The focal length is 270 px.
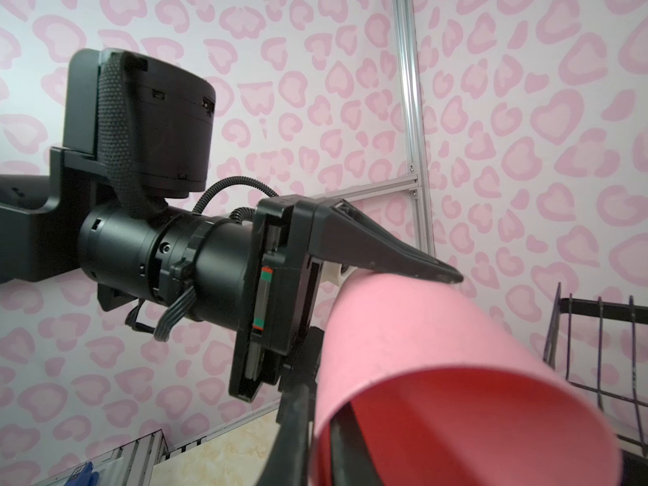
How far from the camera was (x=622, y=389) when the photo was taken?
447mm

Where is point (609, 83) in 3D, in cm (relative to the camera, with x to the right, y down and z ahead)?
(40.1, -21.0, 39.6)

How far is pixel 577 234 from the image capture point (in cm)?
46.3

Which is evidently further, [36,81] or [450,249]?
[450,249]

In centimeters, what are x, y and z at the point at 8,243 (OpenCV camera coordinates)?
(-15.8, 0.0, 13.0)

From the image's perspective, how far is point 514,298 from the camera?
1.906ft

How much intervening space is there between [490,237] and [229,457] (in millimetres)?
664

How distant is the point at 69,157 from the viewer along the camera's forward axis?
0.456ft

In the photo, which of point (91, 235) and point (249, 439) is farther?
point (249, 439)

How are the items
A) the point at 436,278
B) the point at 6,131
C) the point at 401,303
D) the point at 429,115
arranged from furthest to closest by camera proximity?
the point at 429,115 > the point at 6,131 > the point at 436,278 > the point at 401,303

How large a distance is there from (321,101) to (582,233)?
0.547m

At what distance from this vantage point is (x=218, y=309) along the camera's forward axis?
138mm

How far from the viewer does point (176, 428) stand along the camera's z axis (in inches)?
23.29

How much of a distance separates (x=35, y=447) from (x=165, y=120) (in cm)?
73.2

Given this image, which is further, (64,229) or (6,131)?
(6,131)

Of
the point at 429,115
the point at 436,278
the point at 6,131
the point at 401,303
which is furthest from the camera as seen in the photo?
the point at 429,115

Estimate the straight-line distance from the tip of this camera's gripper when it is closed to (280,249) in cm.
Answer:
5.9

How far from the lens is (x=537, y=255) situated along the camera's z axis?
0.524 metres

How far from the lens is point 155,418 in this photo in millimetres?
574

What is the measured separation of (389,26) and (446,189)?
1.300 ft

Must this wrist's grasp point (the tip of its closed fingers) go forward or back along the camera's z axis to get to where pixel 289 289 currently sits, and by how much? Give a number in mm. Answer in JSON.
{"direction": "forward", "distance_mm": 27}

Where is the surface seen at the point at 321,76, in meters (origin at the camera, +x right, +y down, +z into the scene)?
(-0.006, -0.359, 0.629)

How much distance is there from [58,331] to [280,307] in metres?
0.617

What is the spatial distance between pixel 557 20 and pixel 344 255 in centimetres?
57.3

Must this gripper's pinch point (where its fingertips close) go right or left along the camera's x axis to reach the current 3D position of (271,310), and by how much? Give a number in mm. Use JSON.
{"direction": "left", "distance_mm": 22}

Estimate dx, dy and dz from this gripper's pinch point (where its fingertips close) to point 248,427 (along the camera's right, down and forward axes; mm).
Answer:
(-152, 300, 453)

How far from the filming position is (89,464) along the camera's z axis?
1.631 feet
